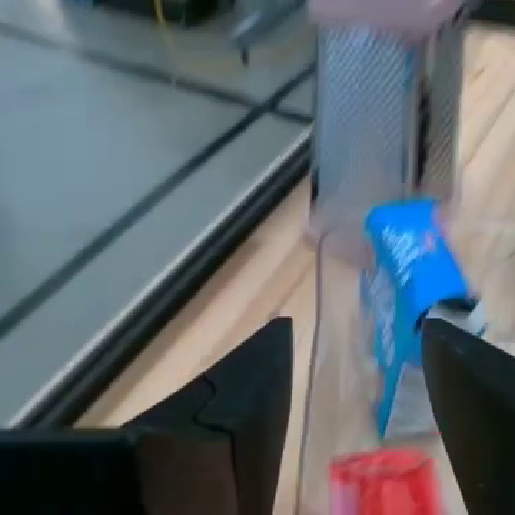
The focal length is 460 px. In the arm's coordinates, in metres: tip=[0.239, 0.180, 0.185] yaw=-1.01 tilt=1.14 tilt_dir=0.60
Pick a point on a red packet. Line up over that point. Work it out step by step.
Red packet: at (382, 479)
Where the gripper would land: (365, 464)
Gap right in the picture ≈ 0.006 m
Gap up in the picture ≈ -0.006 m
Picture right, in the arm's axes = (cos(yaw), sin(yaw)) = (cos(-1.01), sin(-1.01)) = (0.532, -0.847)
Picture up, in the arm's axes = (-sin(yaw), cos(yaw)) = (0.847, 0.532)
Move = gap right * picture right + gap up * picture up = 0.006 * (0.532, -0.847) + (-0.006) * (0.847, 0.532) = (-0.002, -0.008) m
Target = tip + move = (0.239, 0.180) + (-0.002, -0.008) = (0.237, 0.172) m
Distance to move = sqrt((-0.002)^2 + (-0.008)^2) = 0.008 m
Lined up before the move (within 0.02 m)? 0.008 < 0.02, so yes
